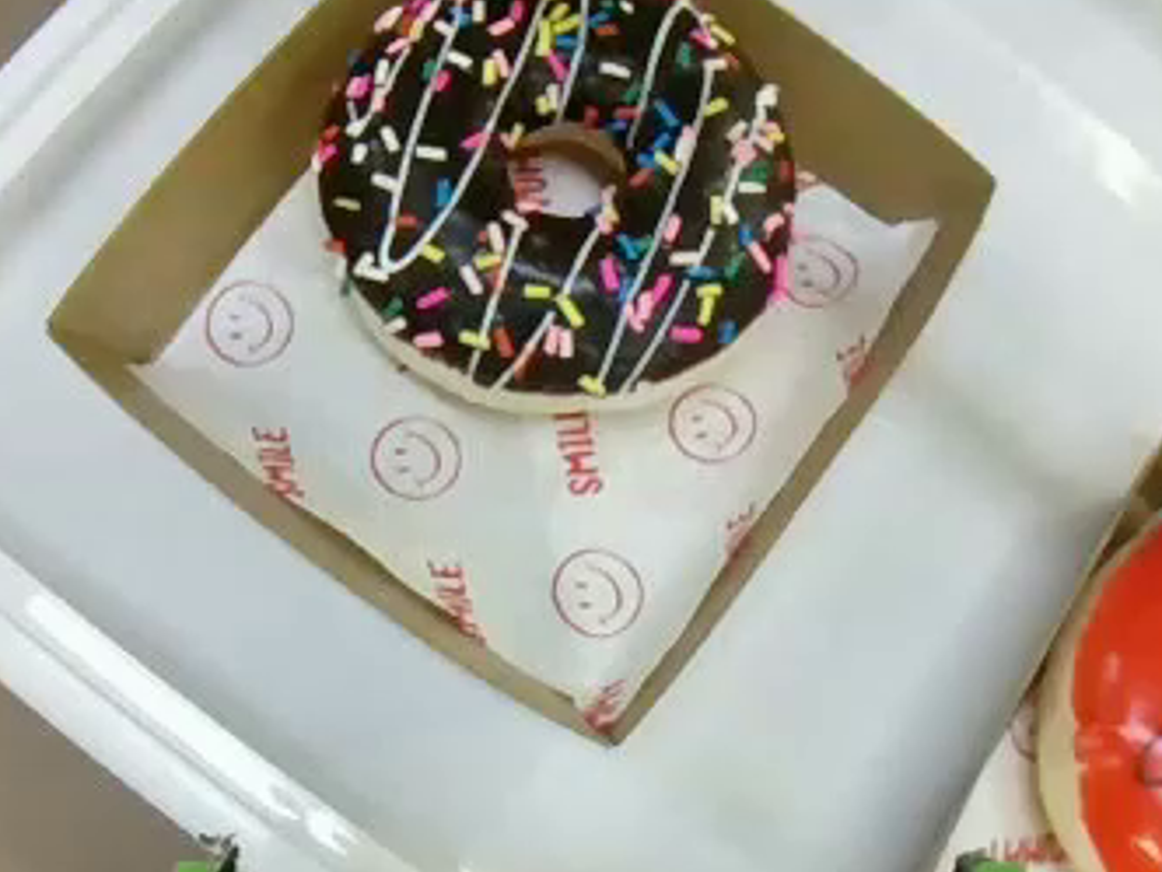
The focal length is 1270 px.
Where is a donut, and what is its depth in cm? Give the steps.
Location: (526, 309)
Opposite edges: (320, 185), (792, 185)
Apparent span = 792 - 320 = 472 px
Physical span: about 8.8 cm
Distance = focal length * physical span / apparent span = 1270 * 8.8 / 472 = 23.7 cm
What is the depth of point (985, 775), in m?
0.242
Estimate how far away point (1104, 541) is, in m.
0.255
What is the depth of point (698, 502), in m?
0.254
